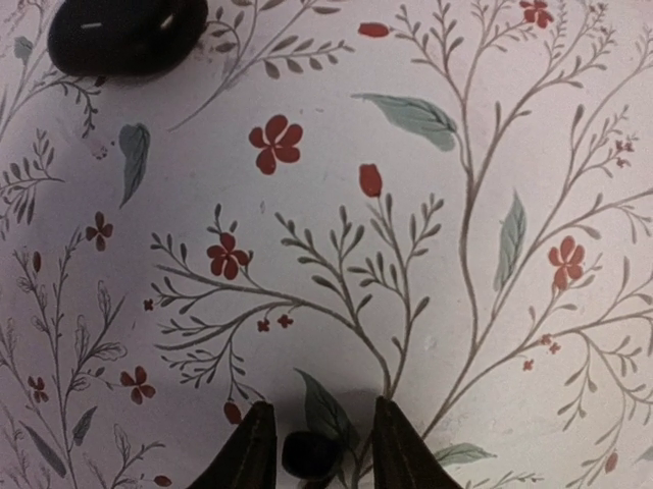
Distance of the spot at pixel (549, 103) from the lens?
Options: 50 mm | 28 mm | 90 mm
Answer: 90 mm
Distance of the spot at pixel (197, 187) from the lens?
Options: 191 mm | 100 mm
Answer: 100 mm
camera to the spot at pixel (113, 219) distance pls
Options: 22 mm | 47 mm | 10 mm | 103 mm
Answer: 103 mm
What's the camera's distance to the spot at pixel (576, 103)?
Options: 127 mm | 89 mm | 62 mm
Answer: 89 mm
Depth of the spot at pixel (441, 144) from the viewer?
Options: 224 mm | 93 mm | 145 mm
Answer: 93 mm
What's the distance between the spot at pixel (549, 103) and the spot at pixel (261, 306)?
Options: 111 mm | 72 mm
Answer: 111 mm
